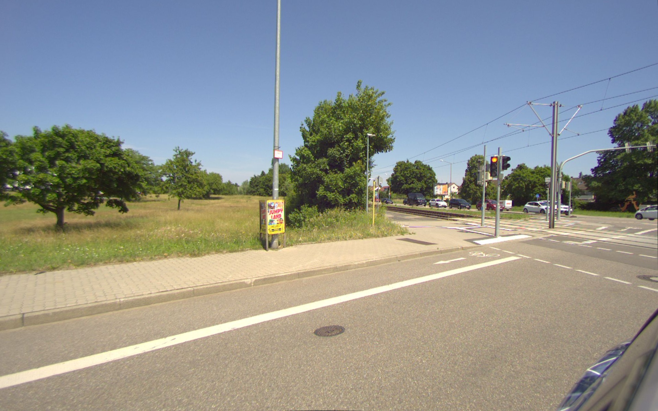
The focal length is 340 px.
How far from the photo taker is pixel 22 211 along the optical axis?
5265 centimetres

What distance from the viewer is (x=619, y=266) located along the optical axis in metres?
7.90

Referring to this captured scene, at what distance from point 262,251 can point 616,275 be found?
7.66 metres

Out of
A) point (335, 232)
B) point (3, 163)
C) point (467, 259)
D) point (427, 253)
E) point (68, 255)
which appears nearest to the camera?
point (68, 255)

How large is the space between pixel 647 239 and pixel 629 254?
619 cm

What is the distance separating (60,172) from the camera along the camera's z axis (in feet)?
63.9

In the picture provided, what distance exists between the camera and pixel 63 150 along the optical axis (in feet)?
64.8

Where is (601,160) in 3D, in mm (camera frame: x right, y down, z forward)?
(56591, -8027, 69429)

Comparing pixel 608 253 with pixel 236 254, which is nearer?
pixel 236 254

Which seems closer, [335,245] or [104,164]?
[335,245]

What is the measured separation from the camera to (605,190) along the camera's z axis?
67.7m

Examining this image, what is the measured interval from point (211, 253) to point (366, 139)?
56.3 feet

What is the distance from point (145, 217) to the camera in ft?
98.1

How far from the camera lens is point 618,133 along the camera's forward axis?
64968 mm

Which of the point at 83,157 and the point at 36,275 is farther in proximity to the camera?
the point at 83,157

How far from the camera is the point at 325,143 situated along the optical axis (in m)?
24.6

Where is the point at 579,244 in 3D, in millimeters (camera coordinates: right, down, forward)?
(8826, 1436, 11780)

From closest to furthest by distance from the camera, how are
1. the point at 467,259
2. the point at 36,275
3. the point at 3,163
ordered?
the point at 36,275, the point at 467,259, the point at 3,163

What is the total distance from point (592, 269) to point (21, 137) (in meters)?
28.9

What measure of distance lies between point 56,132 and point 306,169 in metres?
15.1

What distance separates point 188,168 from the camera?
43491 millimetres

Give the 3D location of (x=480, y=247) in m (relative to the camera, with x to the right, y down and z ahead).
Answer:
(4.97, 1.39, 10.84)

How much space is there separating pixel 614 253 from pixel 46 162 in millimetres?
26215
